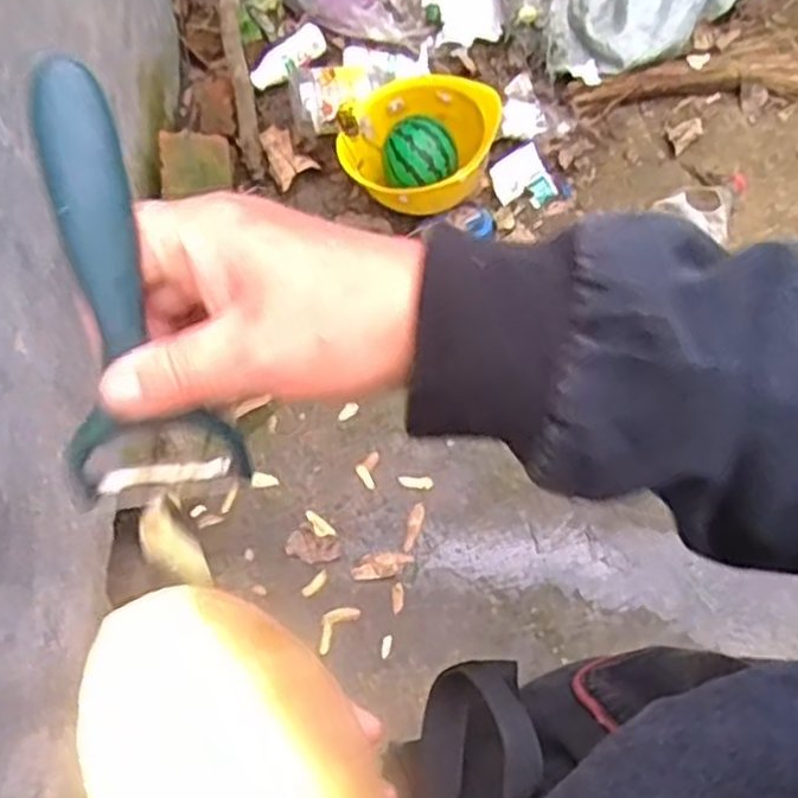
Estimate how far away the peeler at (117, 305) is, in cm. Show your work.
Endpoints: (64, 57), (236, 477)
Physical span: about 14.5 cm
Span in pixels = sqrt((236 - 64)^2 + (477 - 57)^2) = 454 px
Focal length: about 820 px
Depth = focal length * physical span / span in pixels = 820 * 14.5 / 454 = 26.2 cm
